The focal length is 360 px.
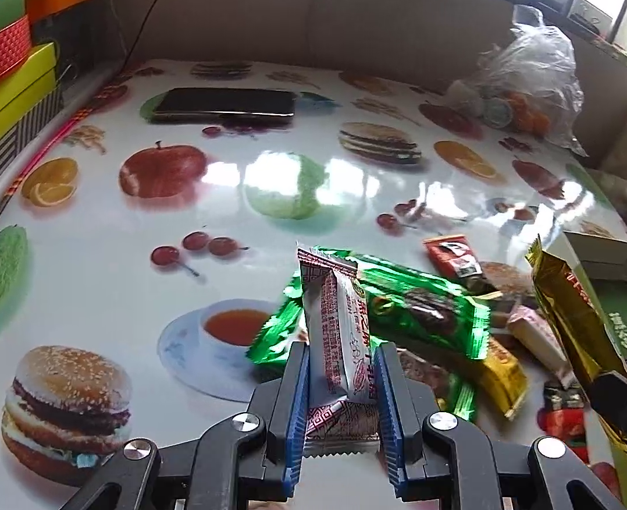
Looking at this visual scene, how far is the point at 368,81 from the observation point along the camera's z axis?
0.505 metres

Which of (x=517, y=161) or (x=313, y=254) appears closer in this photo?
(x=313, y=254)

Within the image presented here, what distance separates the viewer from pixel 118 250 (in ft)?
0.766

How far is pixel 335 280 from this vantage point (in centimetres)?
12.3

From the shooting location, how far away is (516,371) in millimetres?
187

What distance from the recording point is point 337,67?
53.1 centimetres

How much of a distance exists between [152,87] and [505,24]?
0.577 m

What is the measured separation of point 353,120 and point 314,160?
0.363 feet

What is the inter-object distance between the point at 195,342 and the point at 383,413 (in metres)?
0.140

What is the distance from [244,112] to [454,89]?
32.0 centimetres

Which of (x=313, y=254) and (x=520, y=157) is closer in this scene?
(x=313, y=254)

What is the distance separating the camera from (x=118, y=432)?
0.155m

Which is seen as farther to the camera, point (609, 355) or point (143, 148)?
point (143, 148)

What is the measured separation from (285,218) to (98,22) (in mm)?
516

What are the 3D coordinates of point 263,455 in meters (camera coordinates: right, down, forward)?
(-0.012, 0.046, 0.073)

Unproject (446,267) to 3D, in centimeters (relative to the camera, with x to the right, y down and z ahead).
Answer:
(9.8, 0.9, 25.1)

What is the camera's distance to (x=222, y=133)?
347 mm

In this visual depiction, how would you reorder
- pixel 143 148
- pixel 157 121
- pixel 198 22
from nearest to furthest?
pixel 143 148 → pixel 157 121 → pixel 198 22

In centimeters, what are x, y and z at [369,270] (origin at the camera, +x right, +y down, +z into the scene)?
(3.6, 1.0, 22.9)

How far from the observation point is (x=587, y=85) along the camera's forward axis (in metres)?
0.517

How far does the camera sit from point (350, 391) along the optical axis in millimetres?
102

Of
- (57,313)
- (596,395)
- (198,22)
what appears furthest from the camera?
(198,22)

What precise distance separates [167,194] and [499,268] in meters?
0.283
